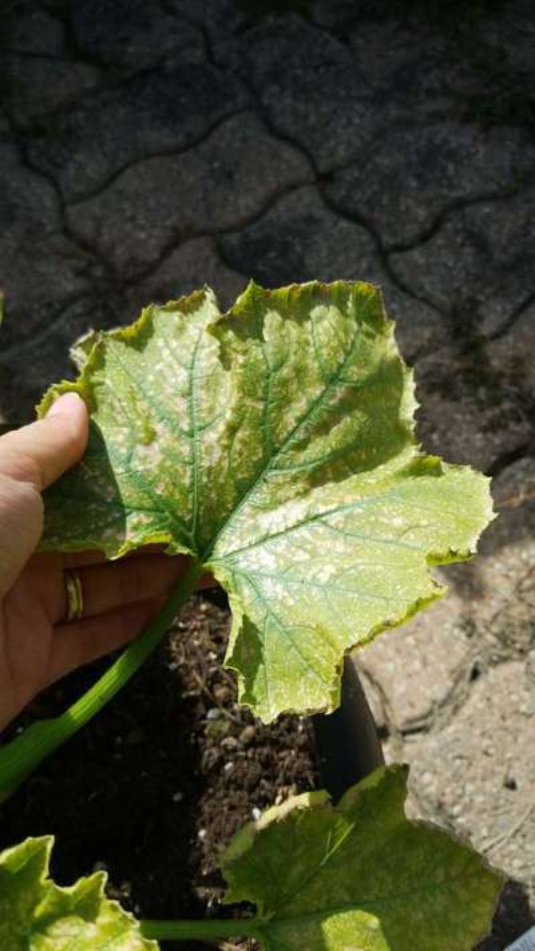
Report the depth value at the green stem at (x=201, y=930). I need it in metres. 0.60 m
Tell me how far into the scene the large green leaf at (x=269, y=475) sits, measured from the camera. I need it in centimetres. 62 cm
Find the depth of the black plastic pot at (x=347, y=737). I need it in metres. 0.70 m
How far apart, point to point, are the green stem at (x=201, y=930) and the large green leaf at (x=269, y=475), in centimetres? 17 cm
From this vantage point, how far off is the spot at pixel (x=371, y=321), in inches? 24 in
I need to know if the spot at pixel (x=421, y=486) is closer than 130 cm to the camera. yes
